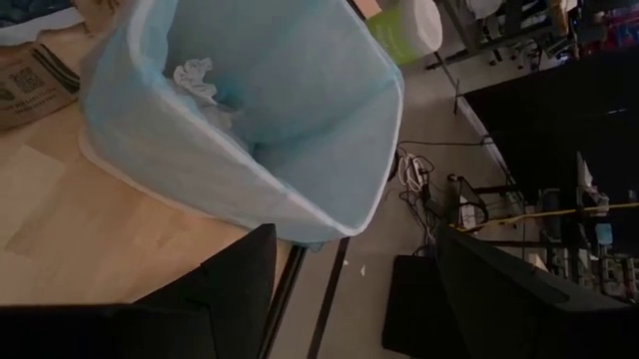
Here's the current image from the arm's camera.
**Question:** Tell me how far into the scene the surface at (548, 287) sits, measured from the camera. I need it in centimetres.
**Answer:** 6.2 cm

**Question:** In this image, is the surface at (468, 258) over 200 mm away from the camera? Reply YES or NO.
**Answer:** NO

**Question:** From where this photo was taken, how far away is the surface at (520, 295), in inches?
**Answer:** 2.5 in

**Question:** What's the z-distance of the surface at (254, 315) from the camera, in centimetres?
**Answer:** 8.2 cm

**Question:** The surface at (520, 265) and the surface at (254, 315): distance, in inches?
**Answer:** 2.5 in

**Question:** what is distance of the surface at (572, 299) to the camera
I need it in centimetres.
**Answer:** 5.8 cm

